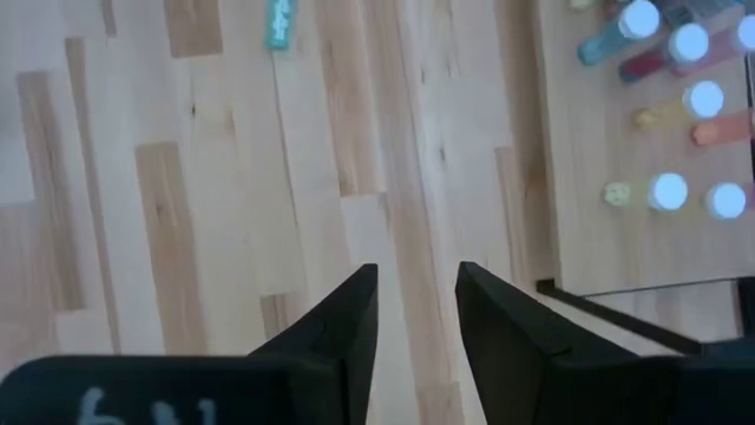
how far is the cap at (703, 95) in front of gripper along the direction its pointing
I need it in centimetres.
Something like 20.0 centimetres.

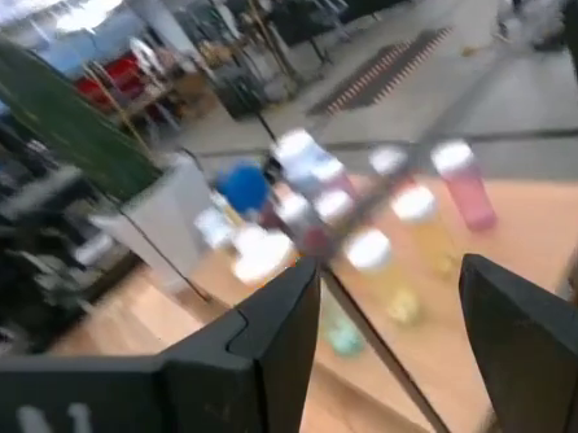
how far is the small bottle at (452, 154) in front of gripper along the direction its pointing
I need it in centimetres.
Something like 18.7 centimetres.

